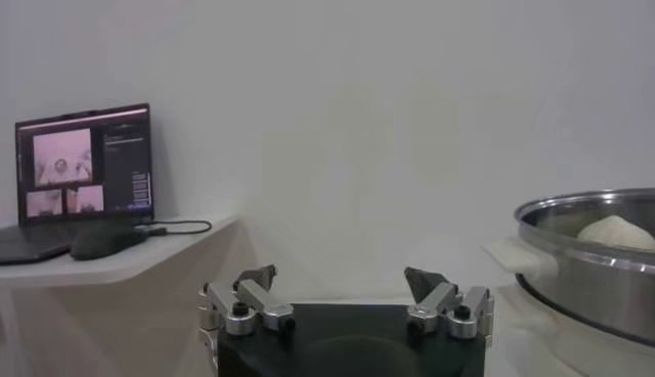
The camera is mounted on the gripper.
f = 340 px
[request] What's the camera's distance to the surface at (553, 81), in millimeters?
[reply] I'd estimate 605 millimeters.
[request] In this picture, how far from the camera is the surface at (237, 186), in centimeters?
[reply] Somewhere near 73.0 centimeters.
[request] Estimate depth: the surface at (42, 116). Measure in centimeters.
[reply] Roughly 80.5 centimeters.
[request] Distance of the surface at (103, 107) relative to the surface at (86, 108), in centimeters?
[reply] The distance is about 4.8 centimeters.
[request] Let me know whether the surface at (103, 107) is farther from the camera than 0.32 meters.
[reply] yes
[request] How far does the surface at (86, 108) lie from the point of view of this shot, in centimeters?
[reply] 78.2 centimeters from the camera.
